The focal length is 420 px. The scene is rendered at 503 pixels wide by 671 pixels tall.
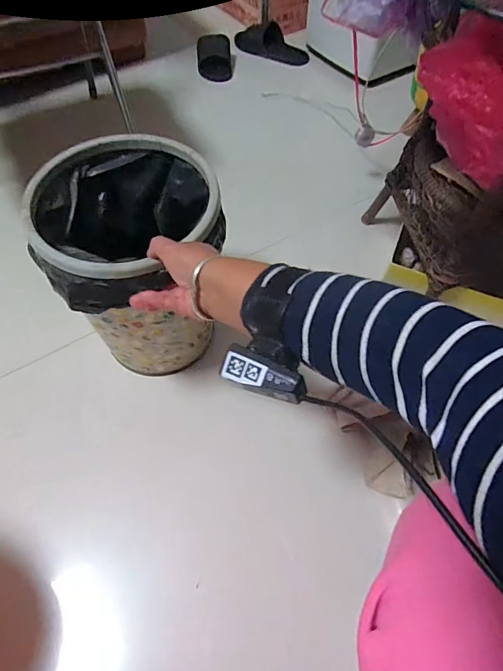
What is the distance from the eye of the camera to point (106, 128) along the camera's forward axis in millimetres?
1272

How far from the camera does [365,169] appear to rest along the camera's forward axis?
3.408 ft

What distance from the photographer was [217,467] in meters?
0.791

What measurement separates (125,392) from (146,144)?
43.0cm

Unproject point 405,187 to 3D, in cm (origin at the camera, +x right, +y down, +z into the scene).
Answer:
(28.3, -27.2, 78.1)

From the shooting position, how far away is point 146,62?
1309mm

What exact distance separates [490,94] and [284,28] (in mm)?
1254

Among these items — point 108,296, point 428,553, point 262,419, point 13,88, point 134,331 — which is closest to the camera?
point 428,553

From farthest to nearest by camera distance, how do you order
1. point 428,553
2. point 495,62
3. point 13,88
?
1. point 13,88
2. point 495,62
3. point 428,553

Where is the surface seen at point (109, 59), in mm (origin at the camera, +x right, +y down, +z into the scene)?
(-295, -575, 884)

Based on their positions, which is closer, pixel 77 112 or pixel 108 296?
pixel 108 296

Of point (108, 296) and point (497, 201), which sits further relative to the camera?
point (497, 201)

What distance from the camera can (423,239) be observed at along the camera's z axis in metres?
0.720

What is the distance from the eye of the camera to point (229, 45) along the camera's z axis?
1.330m

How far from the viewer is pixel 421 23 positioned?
513mm

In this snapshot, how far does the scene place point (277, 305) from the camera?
1.084 ft

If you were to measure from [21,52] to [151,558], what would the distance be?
4.004 ft

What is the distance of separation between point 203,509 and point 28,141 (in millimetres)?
1120

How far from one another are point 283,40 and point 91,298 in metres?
1.316

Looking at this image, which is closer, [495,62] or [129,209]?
[495,62]

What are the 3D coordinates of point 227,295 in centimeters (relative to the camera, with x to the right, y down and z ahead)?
(-2.2, -3.6, 38.2)

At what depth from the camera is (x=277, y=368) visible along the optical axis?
33.9 cm

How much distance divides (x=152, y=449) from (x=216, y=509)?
0.161 metres
